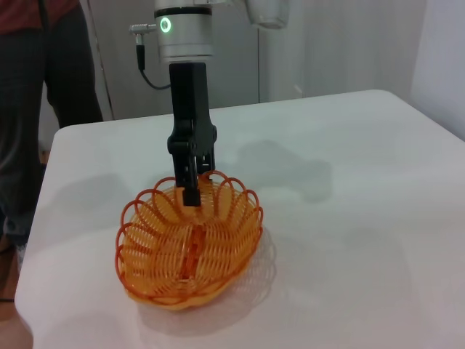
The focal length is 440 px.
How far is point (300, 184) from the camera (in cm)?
57.7
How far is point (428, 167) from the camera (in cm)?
61.3
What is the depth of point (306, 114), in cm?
76.3
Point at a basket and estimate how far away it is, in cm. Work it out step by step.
Position in the image: (182, 254)
Opposite edges: (116, 252), (262, 230)
Size in pixels = √((262 − 116)² + (252 − 230)²) = 148 px
Actual size ≈ 14.5 cm
Depth = focal length × actual size / size in pixels = 440 × 14.5 / 148 = 43.1 cm
